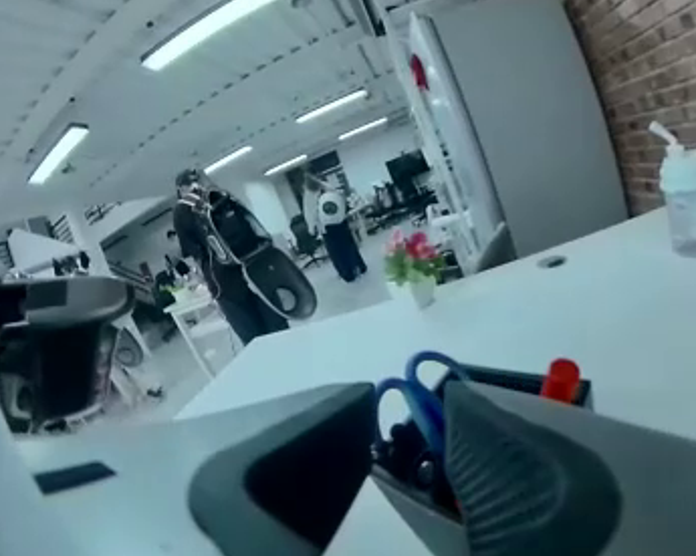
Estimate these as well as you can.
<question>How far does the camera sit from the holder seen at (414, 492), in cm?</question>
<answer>Approximately 12.5cm.</answer>
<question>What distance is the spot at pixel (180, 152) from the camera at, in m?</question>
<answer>4.281m or so.</answer>
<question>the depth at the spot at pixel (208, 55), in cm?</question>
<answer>It's roughly 247.4cm from the lens.</answer>
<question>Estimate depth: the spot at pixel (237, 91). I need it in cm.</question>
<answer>Somewhere near 332.0cm.</answer>
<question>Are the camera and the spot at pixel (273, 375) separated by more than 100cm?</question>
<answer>no</answer>
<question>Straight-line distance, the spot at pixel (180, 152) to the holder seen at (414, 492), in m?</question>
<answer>It comes to 5.293m.</answer>
